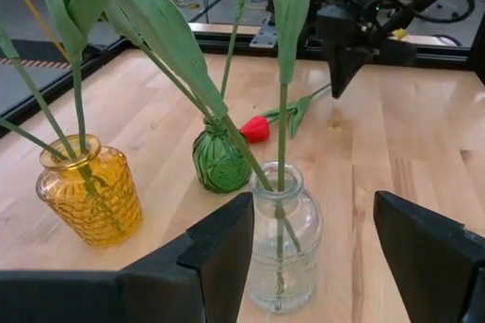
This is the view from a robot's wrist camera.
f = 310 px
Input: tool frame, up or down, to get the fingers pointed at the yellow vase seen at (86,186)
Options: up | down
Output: down
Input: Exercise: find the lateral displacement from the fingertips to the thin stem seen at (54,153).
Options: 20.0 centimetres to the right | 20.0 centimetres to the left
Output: 20.0 centimetres to the left
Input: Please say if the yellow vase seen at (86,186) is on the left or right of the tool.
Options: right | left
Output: left
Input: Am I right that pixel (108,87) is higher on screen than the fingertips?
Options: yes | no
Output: yes
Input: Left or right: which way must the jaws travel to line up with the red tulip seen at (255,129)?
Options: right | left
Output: left
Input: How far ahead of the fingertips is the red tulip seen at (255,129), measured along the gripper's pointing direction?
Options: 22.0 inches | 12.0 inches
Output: 12.0 inches
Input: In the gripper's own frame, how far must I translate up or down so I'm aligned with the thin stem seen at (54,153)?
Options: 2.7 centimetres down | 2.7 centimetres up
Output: 2.7 centimetres down
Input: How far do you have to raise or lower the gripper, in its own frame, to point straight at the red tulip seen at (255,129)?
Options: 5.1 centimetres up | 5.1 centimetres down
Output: 5.1 centimetres down
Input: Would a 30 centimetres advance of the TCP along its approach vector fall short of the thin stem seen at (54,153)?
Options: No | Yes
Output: No
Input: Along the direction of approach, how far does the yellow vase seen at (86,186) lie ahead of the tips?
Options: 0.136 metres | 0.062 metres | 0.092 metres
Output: 0.136 metres
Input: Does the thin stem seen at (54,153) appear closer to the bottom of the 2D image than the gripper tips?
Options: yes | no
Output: no
